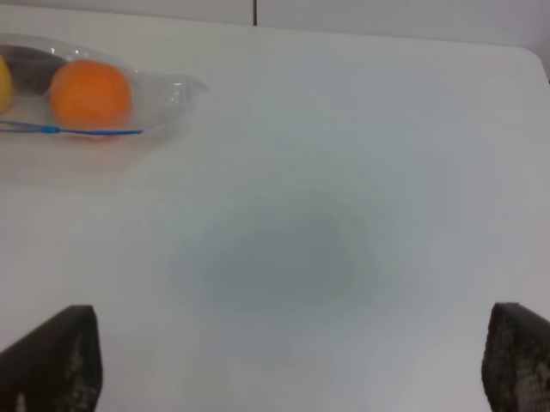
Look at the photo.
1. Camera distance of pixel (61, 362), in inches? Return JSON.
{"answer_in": 4.0}
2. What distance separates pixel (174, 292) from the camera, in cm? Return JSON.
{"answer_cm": 42.6}
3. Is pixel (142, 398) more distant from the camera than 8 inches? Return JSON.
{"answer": true}
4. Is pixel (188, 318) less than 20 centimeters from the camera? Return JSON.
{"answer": false}
